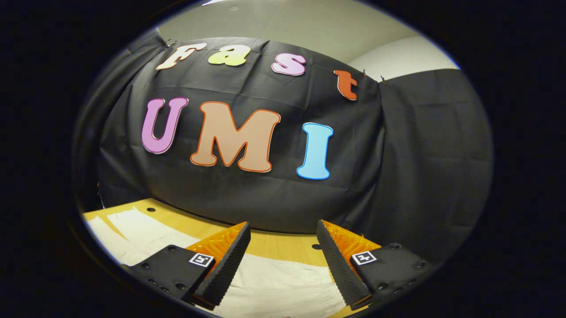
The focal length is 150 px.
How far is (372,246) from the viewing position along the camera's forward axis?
0.270 ft

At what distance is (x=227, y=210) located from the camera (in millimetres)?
621

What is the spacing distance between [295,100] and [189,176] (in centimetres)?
66.9

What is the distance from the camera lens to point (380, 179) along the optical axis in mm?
806

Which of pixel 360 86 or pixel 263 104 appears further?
pixel 360 86

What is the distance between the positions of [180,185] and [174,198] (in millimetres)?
108

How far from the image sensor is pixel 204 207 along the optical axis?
604 mm

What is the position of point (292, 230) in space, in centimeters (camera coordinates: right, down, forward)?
(4.9, 42.6, 69.9)

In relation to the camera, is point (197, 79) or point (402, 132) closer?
point (197, 79)

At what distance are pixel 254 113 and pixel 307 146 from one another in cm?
30.7

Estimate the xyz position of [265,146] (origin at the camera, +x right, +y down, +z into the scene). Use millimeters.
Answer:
(-81, -78, 631)

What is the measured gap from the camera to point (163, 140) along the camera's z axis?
479mm

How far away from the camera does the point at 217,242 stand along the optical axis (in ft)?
0.317

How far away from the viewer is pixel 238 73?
597mm

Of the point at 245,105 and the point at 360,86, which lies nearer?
the point at 245,105

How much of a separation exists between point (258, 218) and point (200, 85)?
0.825 meters

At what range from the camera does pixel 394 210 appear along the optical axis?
2.044ft

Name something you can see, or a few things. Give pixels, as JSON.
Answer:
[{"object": "trousers", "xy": [274, 282]}, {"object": "black cloth wall", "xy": [424, 168]}]
